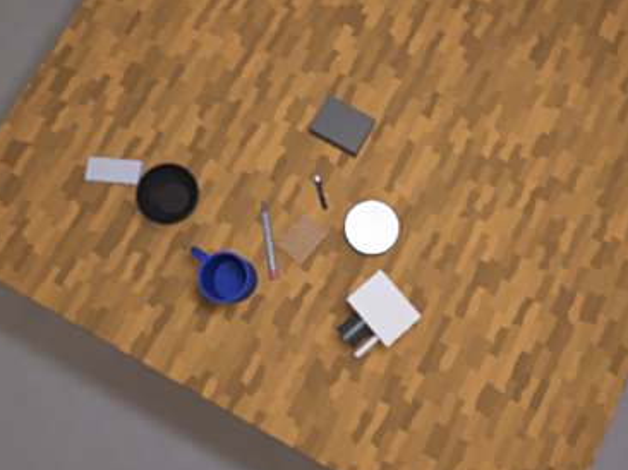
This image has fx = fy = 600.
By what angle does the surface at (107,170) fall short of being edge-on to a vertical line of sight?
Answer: ~89 deg.
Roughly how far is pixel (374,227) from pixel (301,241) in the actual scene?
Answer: ~11.4 cm.
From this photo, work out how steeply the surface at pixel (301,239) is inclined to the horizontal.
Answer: ~0 deg.
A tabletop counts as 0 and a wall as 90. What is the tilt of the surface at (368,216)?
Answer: ~0 deg.
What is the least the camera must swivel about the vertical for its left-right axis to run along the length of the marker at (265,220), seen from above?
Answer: ~81 deg.
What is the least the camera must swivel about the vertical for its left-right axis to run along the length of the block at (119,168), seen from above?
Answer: ~6 deg.
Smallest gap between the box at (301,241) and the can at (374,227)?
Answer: ~2.3 cm.
